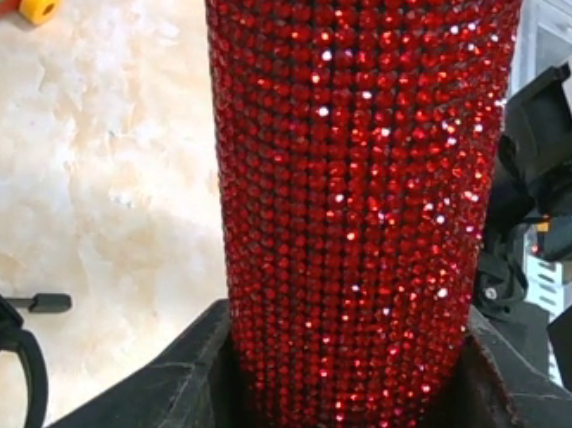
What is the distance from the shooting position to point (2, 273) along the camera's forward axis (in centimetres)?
44.0

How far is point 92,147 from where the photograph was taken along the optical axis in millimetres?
499

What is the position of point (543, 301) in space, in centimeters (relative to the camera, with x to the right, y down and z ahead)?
(21.2, 7.2, 59.8)

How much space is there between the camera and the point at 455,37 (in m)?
0.079

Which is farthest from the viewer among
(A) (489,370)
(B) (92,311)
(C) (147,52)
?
(C) (147,52)

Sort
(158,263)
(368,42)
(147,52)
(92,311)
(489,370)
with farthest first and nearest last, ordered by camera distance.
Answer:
(147,52) → (158,263) → (92,311) → (489,370) → (368,42)

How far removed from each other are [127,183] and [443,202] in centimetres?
42.4

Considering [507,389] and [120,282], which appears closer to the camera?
[507,389]

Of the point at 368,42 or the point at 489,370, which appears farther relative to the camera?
the point at 489,370

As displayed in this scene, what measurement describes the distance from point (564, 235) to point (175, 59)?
35.7cm

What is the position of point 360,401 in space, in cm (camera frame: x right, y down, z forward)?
(1.1, 2.7, 10.7)

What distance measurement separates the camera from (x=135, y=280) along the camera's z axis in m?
0.471

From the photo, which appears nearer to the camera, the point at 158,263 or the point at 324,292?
the point at 324,292

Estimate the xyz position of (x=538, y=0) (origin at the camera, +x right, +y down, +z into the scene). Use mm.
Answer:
(269, -226, 777)

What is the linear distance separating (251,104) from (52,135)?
0.431 m

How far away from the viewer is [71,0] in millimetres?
542

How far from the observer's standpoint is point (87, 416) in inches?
3.60

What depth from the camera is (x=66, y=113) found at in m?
0.502

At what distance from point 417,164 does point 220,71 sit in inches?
1.03

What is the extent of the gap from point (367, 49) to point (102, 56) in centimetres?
48.3

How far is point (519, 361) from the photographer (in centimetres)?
10.9

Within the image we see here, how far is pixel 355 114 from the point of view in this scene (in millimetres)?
83
